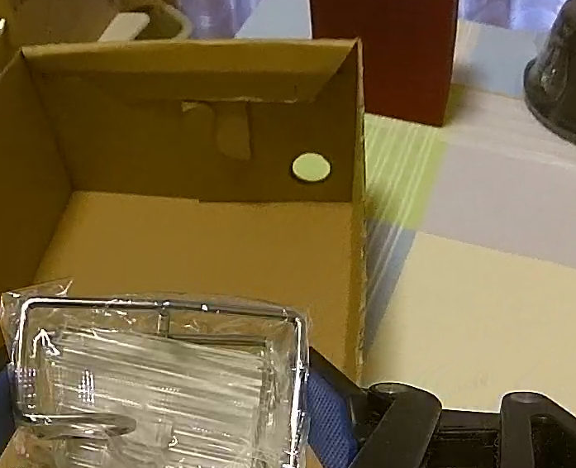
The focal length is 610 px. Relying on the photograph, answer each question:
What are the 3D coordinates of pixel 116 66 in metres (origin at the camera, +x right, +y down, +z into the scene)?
(-0.101, -0.101, 0.352)

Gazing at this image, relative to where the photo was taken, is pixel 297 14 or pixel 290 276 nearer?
pixel 290 276

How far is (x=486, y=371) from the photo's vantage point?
0.342 metres

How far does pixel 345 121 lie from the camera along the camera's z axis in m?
0.372

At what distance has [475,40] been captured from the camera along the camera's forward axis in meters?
0.561

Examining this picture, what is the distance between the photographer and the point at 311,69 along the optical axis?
340mm

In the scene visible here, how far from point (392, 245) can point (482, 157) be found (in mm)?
114

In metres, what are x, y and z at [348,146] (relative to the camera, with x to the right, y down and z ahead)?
(0.039, -0.054, 0.389)

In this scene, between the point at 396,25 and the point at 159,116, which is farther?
the point at 396,25

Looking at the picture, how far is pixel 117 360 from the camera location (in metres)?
0.121

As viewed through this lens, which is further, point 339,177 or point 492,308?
point 339,177

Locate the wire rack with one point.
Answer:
[158,417]

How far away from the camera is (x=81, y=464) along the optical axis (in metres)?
0.116

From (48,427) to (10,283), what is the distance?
277mm

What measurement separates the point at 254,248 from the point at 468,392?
0.542ft

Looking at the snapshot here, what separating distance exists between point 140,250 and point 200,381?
0.969 feet

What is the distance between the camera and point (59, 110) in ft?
1.258

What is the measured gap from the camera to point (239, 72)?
346 millimetres
